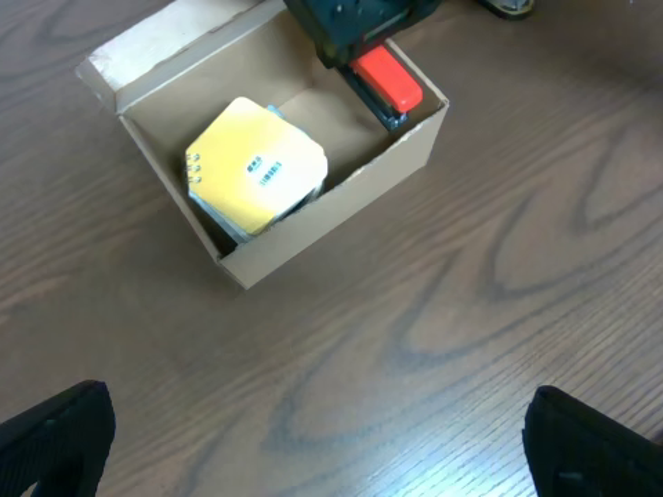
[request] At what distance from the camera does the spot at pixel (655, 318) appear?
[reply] 36 cm
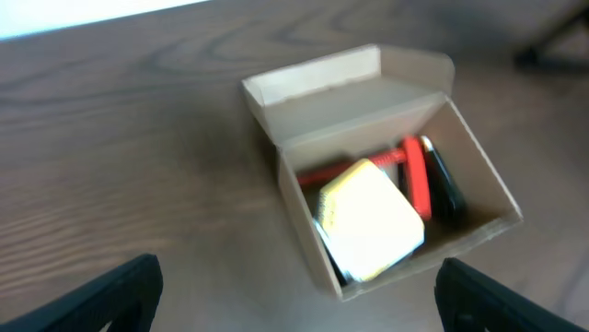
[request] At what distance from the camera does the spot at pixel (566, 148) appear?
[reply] 43 cm
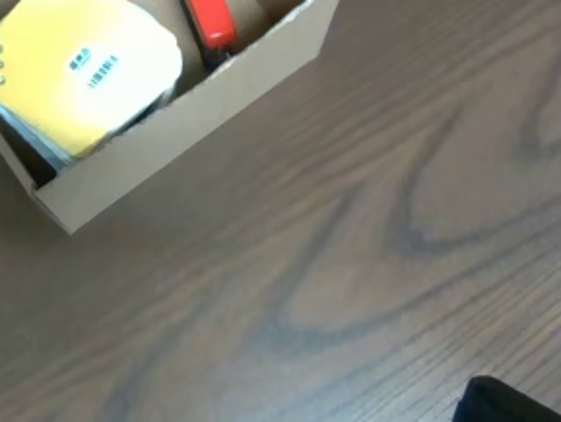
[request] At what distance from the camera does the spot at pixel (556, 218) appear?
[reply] 41 cm
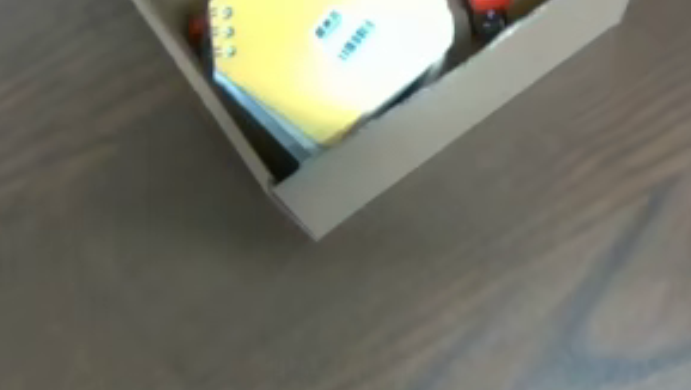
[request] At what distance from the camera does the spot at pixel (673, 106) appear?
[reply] 37 cm
